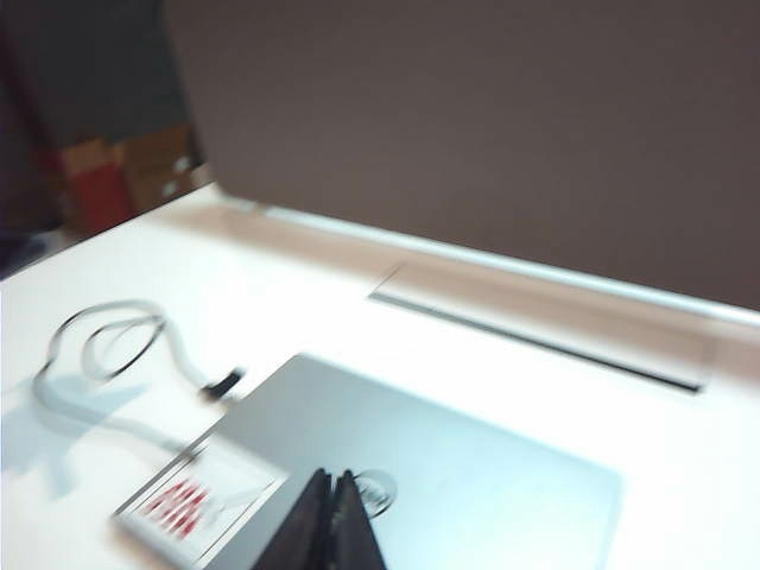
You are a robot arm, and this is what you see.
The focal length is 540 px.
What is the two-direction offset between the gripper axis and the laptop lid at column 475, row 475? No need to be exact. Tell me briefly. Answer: Go 0.07 metres right and 0.26 metres down.
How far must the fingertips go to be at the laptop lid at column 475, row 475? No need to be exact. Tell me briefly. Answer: Roughly 0.35 metres.
